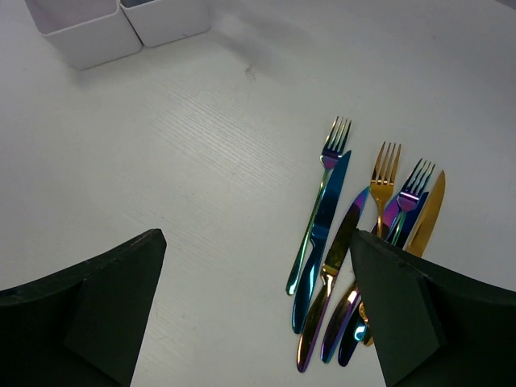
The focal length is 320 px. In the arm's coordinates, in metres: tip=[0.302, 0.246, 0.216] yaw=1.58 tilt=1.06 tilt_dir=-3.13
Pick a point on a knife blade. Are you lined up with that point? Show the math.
Knife blade: at (335, 255)
Where the gripper would land if lowered straight down: (261, 250)
Error right in the picture ≈ 0.083 m
Error up in the picture ≈ -0.007 m
Picture right, in the arm's axes = (cos(yaw), sin(yaw)) = (cos(1.58), sin(1.58)) = (-0.009, 1.000)
Picture up, in the arm's axes = (-sin(yaw), cos(yaw)) = (-1.000, -0.009)
Move = error right * picture right + error up * picture up = 0.083 * (-0.009, 1.000) + (-0.007) * (-1.000, -0.009) = (0.006, 0.083) m
New position = tip + move = (0.302, 0.246) + (0.006, 0.083) = (0.308, 0.329) m
Distance to move = sqrt(0.006^2 + 0.083^2) = 0.083 m
Lined up (within 0.02 m)? 0.083 >= 0.02, so no
